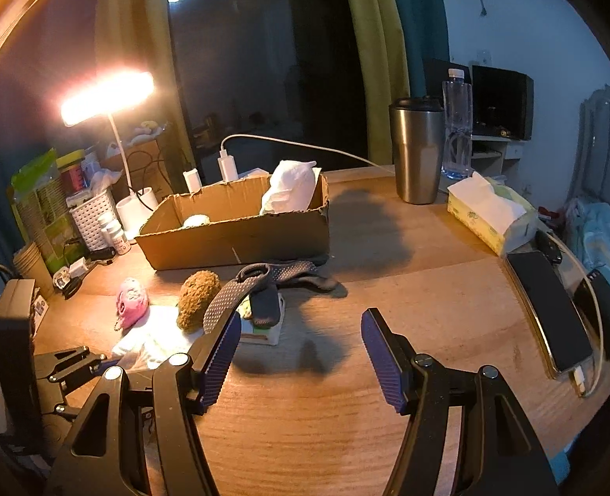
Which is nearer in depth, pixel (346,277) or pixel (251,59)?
Pixel (346,277)

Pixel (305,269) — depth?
24.5 cm

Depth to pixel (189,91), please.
60.2 cm

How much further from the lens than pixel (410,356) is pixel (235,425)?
6.4 cm

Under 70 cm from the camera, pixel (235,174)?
Yep

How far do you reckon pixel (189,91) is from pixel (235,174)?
43.7 cm

